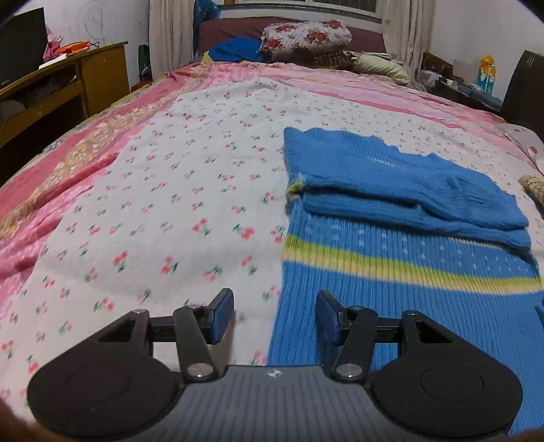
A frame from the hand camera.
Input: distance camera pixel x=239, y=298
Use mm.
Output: Depth: 185 mm.
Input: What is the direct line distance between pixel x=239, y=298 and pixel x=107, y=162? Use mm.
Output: Just about 313 mm.
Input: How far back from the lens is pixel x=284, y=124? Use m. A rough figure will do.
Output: Estimated at 0.39 m.
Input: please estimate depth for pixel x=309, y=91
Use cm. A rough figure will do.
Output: Roughly 62 cm.
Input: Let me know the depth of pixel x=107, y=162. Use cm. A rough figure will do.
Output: That's 32 cm.
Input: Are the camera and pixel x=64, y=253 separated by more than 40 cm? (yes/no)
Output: no
